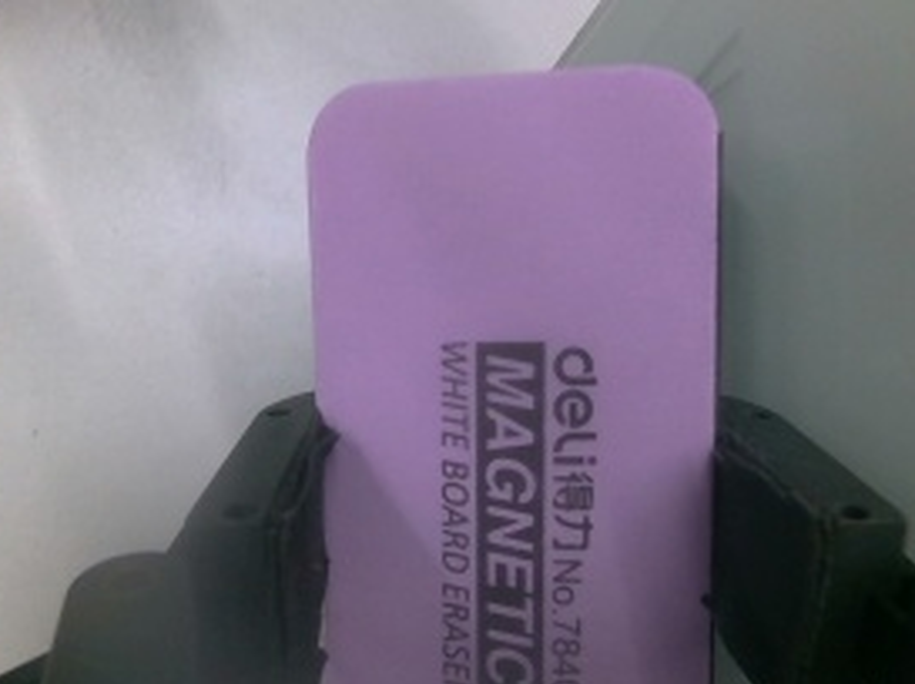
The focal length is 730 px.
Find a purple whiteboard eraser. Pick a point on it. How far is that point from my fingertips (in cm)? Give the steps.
Where the fingertips would meet: at (502, 444), depth ≈ 11.2 cm
Purple whiteboard eraser: at (517, 189), depth ≈ 7.8 cm
Ahead = object depth − fingertip depth = 7.8 − 11.2 = -3.4 cm
Right of the fingertips ≈ -0.1 cm
Down from the fingertips ≈ -2.9 cm
Distance = √(ahead² + right² + down²) = √((-3.4)² + (-0.1)² + (-2.9)²) = 4.5 cm
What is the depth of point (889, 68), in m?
0.078
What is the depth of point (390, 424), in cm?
8.0
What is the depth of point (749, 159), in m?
0.092
